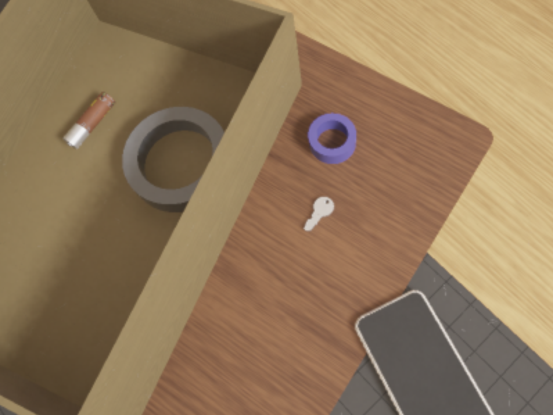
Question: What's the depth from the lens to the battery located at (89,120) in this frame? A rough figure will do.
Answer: 62cm

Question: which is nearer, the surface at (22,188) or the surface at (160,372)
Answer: the surface at (160,372)

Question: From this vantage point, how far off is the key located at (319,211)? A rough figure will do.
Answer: 57cm

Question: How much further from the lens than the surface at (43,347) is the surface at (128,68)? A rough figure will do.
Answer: 10cm

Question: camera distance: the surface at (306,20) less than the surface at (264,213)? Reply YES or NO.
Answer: NO

